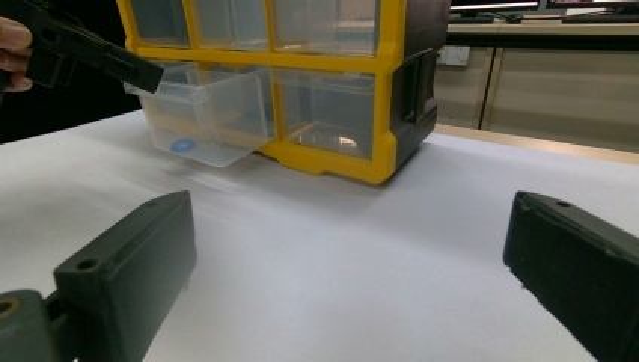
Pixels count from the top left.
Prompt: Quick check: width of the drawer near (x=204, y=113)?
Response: 13.1 cm

